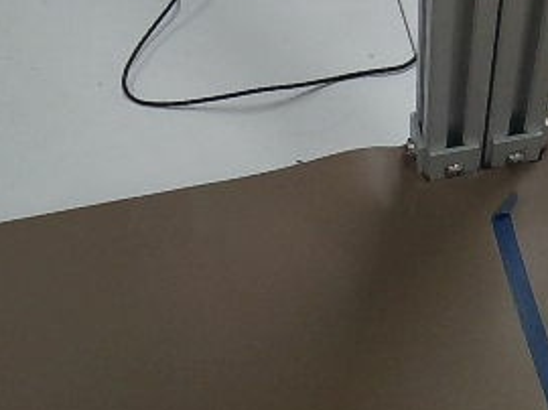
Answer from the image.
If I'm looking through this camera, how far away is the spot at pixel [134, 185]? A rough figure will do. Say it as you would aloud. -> Sixty-eight centimetres.
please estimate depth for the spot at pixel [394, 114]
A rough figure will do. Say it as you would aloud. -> Sixty-nine centimetres.
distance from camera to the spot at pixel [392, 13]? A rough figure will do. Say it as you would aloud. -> Seventy-five centimetres.
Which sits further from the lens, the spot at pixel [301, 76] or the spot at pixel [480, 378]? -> The spot at pixel [301, 76].
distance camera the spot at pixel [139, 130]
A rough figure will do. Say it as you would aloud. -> Seventy-one centimetres.
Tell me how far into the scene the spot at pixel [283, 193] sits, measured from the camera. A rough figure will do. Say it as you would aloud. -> Fifty-two centimetres.
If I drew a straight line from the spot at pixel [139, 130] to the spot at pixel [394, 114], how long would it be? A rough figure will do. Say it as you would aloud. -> Nineteen centimetres.
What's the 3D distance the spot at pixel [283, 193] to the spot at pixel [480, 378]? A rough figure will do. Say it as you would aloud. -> Fifteen centimetres.
